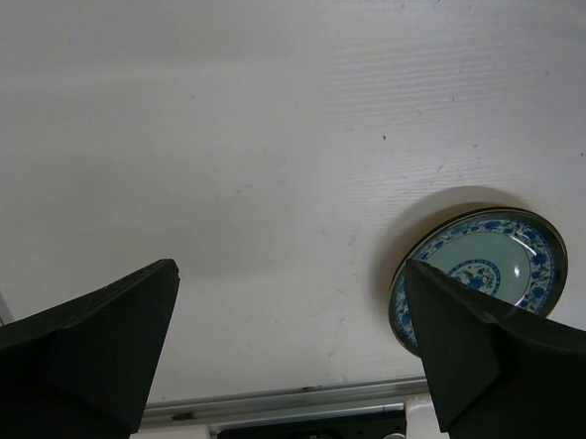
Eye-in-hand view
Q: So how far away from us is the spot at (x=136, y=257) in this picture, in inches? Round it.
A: That's 12 inches.
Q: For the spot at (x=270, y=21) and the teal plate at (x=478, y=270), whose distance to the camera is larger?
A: The teal plate at (x=478, y=270) is deeper.
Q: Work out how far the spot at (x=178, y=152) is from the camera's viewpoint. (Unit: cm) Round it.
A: Maybe 27 centimetres.
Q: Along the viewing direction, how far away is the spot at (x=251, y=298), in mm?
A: Roughly 325 millimetres.
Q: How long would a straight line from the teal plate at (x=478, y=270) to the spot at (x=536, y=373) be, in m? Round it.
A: ~0.28 metres
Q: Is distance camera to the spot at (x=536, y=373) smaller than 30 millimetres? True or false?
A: false
